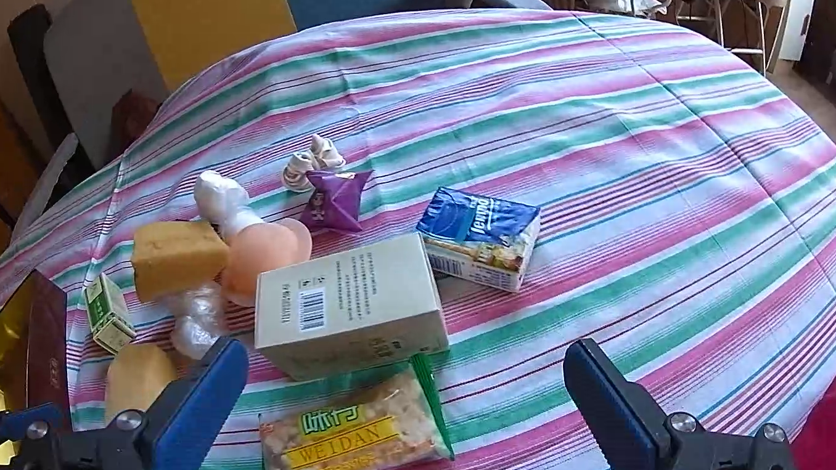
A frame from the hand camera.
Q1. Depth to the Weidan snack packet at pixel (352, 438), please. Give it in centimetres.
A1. Approx. 16.6 centimetres.

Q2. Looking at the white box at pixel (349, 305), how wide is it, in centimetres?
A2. Approx. 6.7 centimetres.

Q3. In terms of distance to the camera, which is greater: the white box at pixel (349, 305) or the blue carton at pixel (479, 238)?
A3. The blue carton.

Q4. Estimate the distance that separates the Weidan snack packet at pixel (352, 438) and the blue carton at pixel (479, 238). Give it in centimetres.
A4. Approx. 13.6 centimetres.

